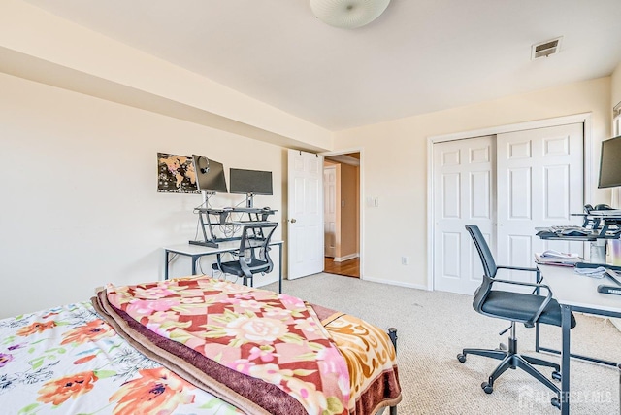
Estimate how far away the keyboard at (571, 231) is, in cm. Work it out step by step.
Endpoints: (552, 230), (591, 230)
Real size ≈ 26.5 cm
Size in pixels = 591 - 552 = 39 px
Focal length ≈ 270 px
Distance from the camera = focal length * real size / size in pixels = 270 * 26.5 / 39 = 183.5 cm
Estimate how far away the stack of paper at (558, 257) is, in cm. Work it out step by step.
Endpoints: (534, 256), (582, 260)
Real size ≈ 33.5 cm
Size in pixels = sqrt((582 - 534)^2 + (260 - 256)^2) = 48 px
Distance from the camera = focal length * real size / size in pixels = 270 * 33.5 / 48 = 188.4 cm
